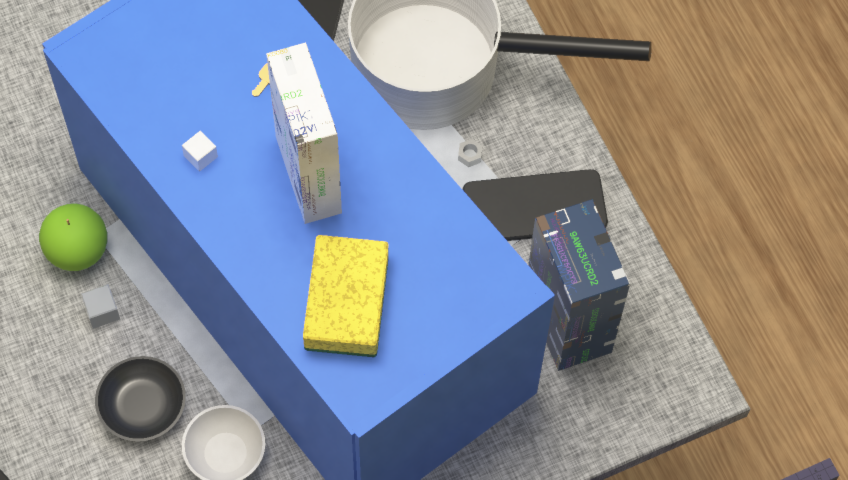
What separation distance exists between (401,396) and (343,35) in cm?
61.0

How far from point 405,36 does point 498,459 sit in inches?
20.46

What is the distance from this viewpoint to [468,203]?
1995mm

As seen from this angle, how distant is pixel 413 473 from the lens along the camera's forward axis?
2.121m

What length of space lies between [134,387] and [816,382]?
1.318m

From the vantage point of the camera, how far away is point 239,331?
6.776 feet

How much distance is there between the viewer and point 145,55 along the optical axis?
6.753 ft

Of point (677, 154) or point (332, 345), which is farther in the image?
point (677, 154)

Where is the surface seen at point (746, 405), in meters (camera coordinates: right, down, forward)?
(0.345, 0.177, 2.198)

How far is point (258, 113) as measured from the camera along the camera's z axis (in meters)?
2.033

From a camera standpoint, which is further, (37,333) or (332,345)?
(37,333)

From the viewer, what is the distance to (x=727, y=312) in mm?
3190

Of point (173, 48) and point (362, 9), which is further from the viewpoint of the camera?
point (362, 9)

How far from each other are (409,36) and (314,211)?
46.7 cm

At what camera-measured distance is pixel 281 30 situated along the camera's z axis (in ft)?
6.799

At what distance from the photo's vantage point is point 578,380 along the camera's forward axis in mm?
2207

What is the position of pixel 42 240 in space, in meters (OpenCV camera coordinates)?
(-0.410, 0.001, 2.209)

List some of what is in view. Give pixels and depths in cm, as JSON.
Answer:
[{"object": "sponge", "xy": [346, 296], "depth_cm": 191.6}, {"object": "box", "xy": [305, 132], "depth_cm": 183.6}]
